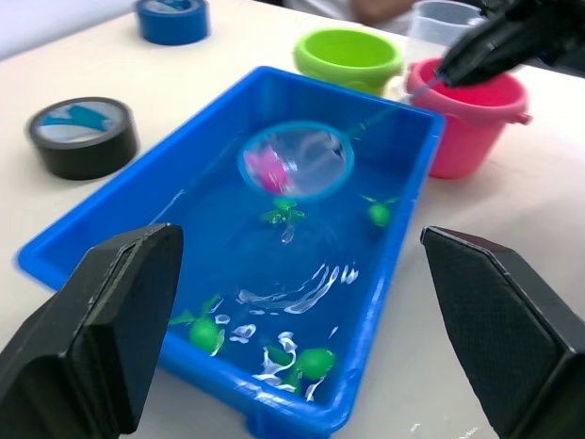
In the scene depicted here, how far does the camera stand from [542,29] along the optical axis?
21.7 cm

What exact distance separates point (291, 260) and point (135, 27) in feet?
1.831

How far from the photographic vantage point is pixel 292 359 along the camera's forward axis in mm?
224

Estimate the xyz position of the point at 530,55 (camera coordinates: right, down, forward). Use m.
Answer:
(0.145, -0.100, 0.223)

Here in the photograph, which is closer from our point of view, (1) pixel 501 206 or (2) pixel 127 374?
(2) pixel 127 374

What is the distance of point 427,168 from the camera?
0.852ft

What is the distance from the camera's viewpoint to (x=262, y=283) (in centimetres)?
26.1

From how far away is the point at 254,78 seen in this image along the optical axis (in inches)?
13.64

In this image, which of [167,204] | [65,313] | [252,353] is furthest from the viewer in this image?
[167,204]

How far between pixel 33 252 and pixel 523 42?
0.295 m

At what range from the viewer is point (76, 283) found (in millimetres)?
62

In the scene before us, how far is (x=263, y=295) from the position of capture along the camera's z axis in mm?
254

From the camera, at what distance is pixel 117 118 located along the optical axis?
0.363 metres

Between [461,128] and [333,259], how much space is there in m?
0.170

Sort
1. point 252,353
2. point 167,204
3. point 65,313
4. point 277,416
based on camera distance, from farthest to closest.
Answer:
point 167,204
point 252,353
point 277,416
point 65,313

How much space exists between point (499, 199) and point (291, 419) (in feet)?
1.048

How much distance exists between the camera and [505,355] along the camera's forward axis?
0.065 meters

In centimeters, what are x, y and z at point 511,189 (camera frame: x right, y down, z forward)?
(22.5, -3.1, 38.2)

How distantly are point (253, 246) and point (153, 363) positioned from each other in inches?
8.32

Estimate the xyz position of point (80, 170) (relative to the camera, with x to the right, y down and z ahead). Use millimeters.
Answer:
(-187, -43, 327)

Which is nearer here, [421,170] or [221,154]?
[421,170]

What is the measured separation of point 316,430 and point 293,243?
157mm

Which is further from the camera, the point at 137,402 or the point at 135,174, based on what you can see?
the point at 135,174
